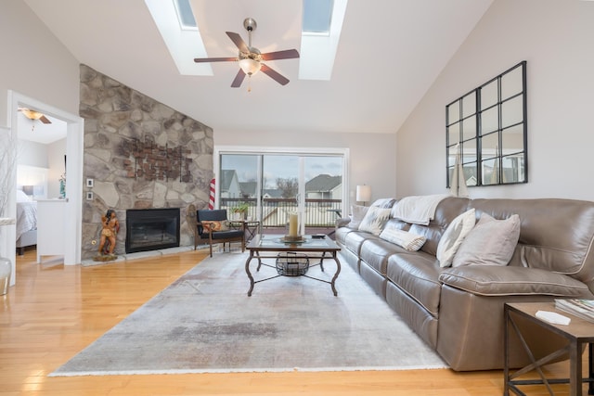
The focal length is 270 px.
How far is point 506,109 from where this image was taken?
116 inches

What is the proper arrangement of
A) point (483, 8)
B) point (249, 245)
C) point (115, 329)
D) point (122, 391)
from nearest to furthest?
1. point (122, 391)
2. point (115, 329)
3. point (249, 245)
4. point (483, 8)

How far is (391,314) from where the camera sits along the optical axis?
226 cm

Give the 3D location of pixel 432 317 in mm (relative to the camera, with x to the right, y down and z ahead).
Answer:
(847, 746, 1684)

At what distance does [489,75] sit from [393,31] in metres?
1.26

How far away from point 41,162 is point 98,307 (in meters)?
5.98

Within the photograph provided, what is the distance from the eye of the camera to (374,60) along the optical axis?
3893mm

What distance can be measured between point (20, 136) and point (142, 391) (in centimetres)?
726

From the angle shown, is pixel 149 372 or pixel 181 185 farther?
pixel 181 185

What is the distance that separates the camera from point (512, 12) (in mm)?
2863

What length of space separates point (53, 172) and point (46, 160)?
323 millimetres

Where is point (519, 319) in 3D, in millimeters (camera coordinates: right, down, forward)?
(1189, 650, 1446)

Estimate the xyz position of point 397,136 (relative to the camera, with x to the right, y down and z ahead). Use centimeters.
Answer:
(212, -129, 568)

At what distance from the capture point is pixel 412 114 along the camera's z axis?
5.02 m

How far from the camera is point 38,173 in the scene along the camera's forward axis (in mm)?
6141

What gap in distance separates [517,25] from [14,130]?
5582 mm

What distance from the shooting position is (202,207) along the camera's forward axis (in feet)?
18.0

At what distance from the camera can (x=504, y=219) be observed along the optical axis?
2.09 metres

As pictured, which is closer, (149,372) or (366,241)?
(149,372)

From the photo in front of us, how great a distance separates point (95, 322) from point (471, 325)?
2621mm

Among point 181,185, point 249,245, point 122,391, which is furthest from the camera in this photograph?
point 181,185

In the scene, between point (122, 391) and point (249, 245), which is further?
point (249, 245)

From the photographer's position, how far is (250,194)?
5.85m
